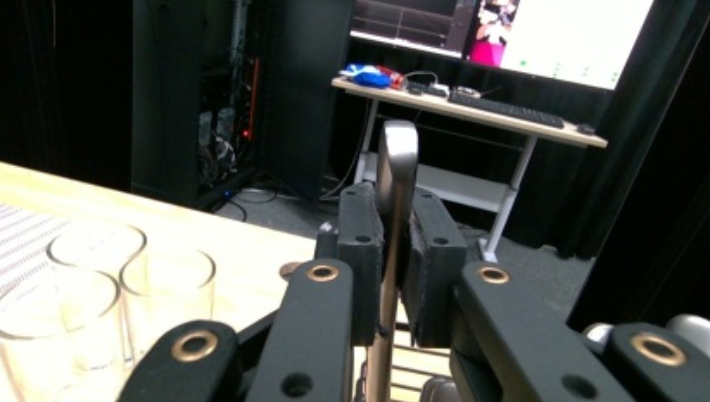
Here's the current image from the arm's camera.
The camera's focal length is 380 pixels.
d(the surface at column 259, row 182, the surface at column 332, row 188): 0.45 m
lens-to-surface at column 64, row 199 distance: 0.53 m
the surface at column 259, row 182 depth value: 2.20 m
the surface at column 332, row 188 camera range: 2.08 m
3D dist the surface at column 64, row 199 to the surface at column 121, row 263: 0.33 m
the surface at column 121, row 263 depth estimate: 0.29 m
